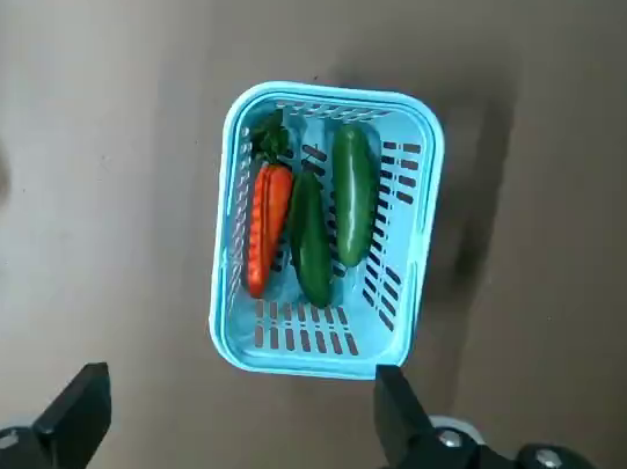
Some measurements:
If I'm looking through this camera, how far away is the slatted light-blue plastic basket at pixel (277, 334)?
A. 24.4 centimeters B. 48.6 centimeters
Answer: B. 48.6 centimeters
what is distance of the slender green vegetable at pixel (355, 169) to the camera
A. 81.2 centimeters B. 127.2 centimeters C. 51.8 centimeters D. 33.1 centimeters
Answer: C. 51.8 centimeters
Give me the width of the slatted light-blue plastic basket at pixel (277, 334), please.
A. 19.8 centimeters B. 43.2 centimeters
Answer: A. 19.8 centimeters
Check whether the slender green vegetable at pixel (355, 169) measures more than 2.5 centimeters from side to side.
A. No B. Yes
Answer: B. Yes
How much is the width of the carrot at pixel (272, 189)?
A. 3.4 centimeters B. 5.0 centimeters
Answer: A. 3.4 centimeters
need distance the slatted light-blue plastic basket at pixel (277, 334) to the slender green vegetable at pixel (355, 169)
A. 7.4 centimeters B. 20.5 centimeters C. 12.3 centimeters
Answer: B. 20.5 centimeters
